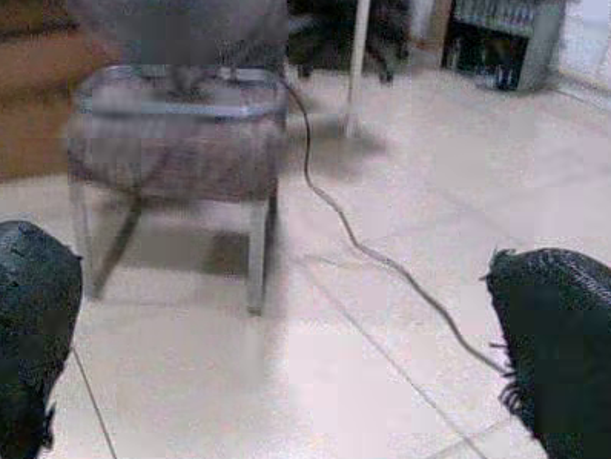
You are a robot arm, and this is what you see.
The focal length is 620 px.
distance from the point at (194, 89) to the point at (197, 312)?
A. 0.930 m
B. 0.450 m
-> B
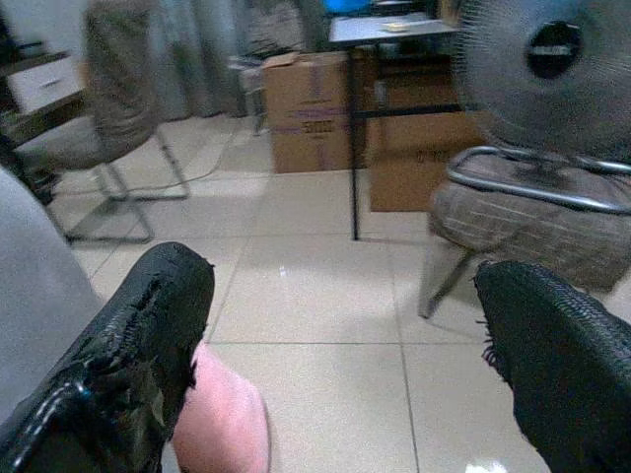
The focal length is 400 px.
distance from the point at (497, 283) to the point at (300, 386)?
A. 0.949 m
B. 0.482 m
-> A
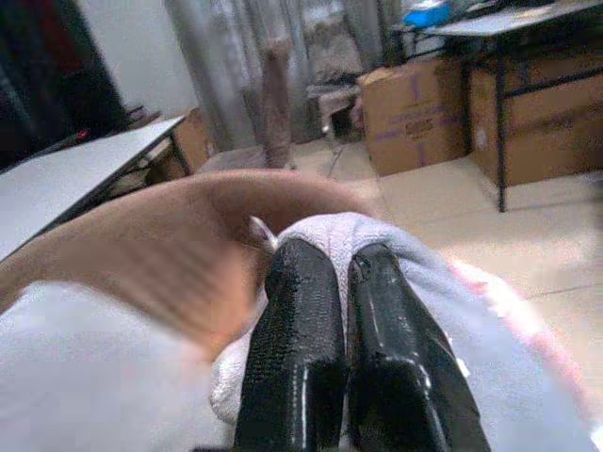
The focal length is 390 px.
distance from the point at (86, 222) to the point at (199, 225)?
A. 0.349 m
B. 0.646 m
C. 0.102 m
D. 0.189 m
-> D
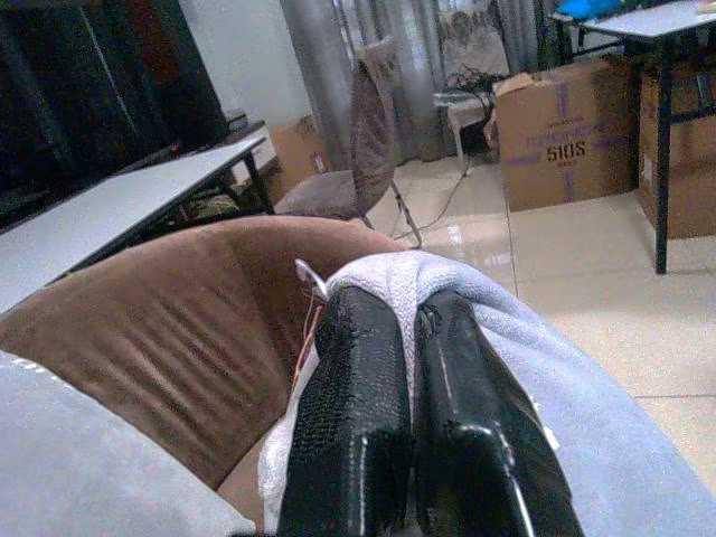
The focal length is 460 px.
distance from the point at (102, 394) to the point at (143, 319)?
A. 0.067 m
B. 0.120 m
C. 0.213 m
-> B
